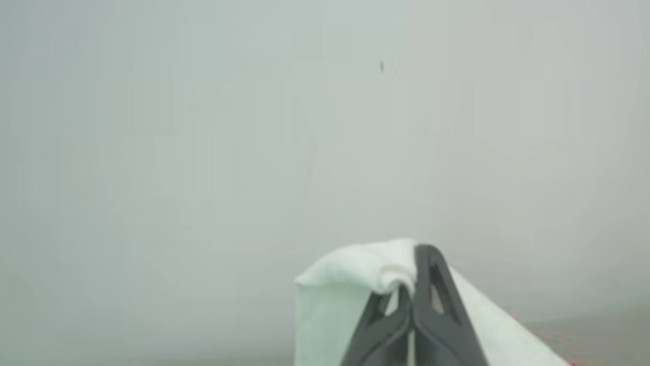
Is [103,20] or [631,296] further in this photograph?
[631,296]

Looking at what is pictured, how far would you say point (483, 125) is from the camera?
1.620ft

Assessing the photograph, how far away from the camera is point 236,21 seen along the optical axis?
0.476 m

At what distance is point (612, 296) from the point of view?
0.543 meters

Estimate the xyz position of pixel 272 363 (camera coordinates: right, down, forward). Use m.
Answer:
(-0.047, 0.159, 0.374)

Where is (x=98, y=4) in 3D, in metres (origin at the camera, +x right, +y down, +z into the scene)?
(-0.213, -0.167, 0.475)

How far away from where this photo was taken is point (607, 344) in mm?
358

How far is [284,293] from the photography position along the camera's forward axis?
1.751 ft

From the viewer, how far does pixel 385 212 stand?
1.686ft

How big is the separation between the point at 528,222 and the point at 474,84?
18.7cm

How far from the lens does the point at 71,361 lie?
54.8cm

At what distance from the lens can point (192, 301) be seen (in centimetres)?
53.4

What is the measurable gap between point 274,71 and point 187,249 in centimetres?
22.3

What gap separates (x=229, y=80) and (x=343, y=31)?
0.421 ft

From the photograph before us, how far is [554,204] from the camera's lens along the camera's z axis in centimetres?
51.4

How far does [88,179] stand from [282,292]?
0.238 m

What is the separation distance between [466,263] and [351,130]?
0.725ft

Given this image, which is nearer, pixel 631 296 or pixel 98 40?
pixel 98 40

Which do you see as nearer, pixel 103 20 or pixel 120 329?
pixel 103 20

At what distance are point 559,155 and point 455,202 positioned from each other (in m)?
0.143

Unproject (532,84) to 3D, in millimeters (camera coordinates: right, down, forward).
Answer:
(238, -116, 485)
